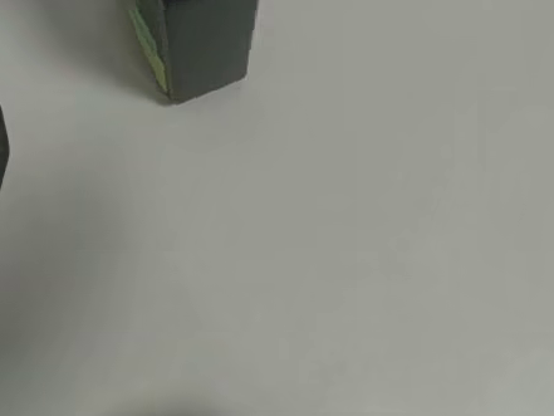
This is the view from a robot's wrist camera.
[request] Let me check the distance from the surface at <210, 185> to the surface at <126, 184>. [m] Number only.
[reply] 0.034
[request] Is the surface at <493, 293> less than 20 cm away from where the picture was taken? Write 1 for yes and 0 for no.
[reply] 0
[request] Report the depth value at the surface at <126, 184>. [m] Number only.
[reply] 0.329
